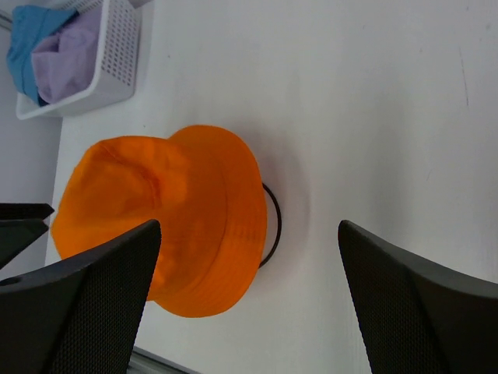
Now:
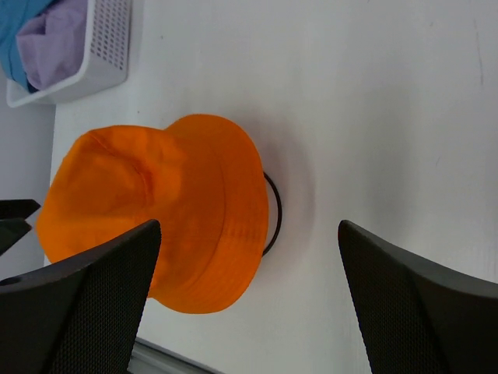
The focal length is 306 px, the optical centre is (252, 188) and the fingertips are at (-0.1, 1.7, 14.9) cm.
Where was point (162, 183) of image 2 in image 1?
[168, 188]
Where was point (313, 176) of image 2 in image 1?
[310, 187]
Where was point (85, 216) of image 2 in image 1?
[99, 219]
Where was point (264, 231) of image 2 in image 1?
[263, 232]
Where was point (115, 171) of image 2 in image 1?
[125, 178]
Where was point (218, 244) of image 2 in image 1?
[221, 244]
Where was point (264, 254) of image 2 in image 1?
[263, 264]
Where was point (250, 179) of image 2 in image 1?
[249, 183]
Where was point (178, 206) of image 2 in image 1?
[184, 208]
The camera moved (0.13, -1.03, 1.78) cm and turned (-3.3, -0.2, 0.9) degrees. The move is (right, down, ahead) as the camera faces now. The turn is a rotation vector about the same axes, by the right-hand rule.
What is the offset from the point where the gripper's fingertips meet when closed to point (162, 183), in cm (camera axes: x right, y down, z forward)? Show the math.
Same point in image 1: (168, 188)
Lens distortion: small
With the camera's turn undone = (168, 188) rotated by (3.3, 0.2, -0.9) degrees = (169, 172)
Disparity in y = 172 − 183 = -11 px
Pixels from centre = 172 − 188 = -16 px
Depth = (focal length × move down − pixels from centre × move ahead) ÷ disparity = (306 × (-1.03) − (-16) × 1.78) ÷ (-11) = (-315.18 − (-28.48)) ÷ (-11) = -286.7 ÷ (-11) = 26.1 cm
Right of the camera = (x − centre x) × depth ÷ focal length = (162 − 252) × 26.1 ÷ 306 = -7.7 cm
Down from the camera = (y − centre y) × depth ÷ focal length = (183 − 188) × 26.1 ÷ 306 = -0.4 cm
Offset = (right, down, depth) − fingertips = (-7.7, -0.4, 26.1) − (-0.1, 1.7, 14.9) = (-7.6, -2.1, 11.2) cm
Between the fingers? no
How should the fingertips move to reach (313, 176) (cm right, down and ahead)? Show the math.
Same point in image 1: (310, 187)
Lens distortion: small
With the camera's turn undone = (310, 187) rotated by (3.3, 0.2, -0.9) degrees = (311, 168)
Disparity in y = 168 − 176 = -8 px, too small to triangulate
Depth ≈ 38.2 cm
Right of the camera = (x − centre x) × depth ÷ focal length = (313 − 252) × 38.2 ÷ 306 = 7.6 cm
Down from the camera = (y − centre y) × depth ÷ focal length = (176 − 188) × 38.2 ÷ 306 = -1.5 cm
Offset = (right, down, depth) − fingertips = (7.6, -1.5, 38.2) − (-0.1, 1.7, 14.9) = (7.7, -3.2, 23.3) cm
Between the fingers? no
